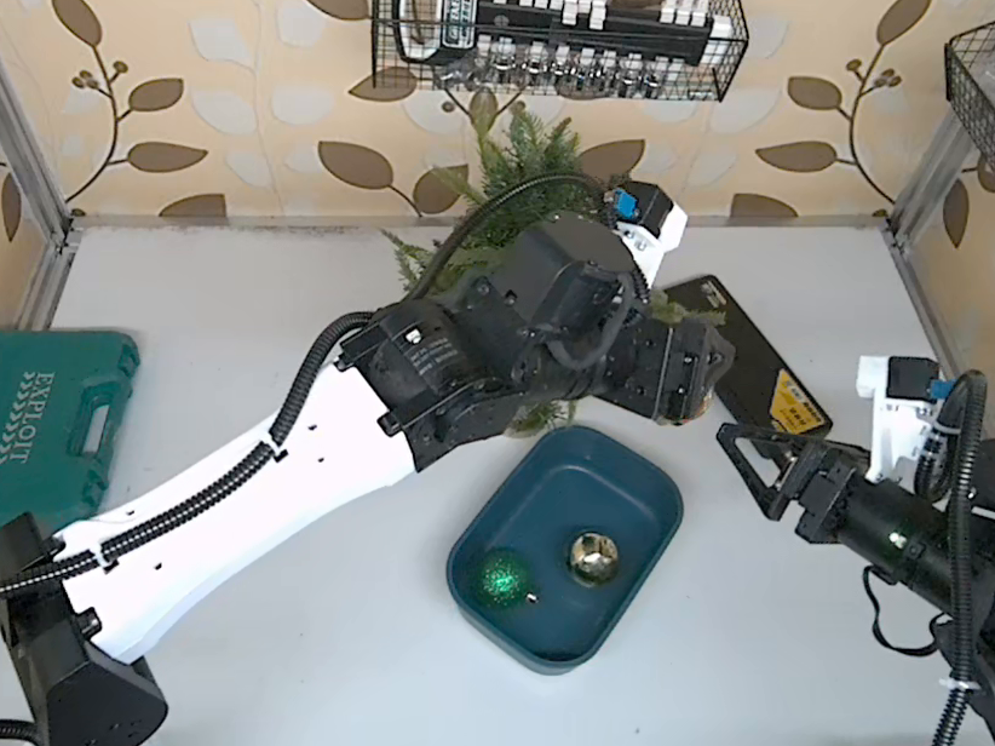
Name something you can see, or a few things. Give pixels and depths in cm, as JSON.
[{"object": "green glitter bauble ornament", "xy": [502, 579], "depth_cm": 86.1}, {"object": "black socket tool set", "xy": [452, 9], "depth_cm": 85.9}]
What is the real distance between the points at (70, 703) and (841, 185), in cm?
114.9
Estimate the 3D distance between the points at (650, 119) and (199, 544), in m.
0.888
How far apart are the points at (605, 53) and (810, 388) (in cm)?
47.2
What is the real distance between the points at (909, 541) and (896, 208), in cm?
80.2
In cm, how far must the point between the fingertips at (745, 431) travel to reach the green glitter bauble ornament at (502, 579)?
28.7
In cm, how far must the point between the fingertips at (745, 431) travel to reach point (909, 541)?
14.7
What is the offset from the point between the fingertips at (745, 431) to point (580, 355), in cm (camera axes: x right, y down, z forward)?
-15.9, -6.9, -16.4
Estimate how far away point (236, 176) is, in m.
1.212
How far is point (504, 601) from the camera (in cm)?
86.2
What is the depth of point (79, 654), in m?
0.408
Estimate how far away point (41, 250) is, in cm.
127.3
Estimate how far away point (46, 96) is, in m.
1.123
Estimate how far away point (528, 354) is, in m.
0.491
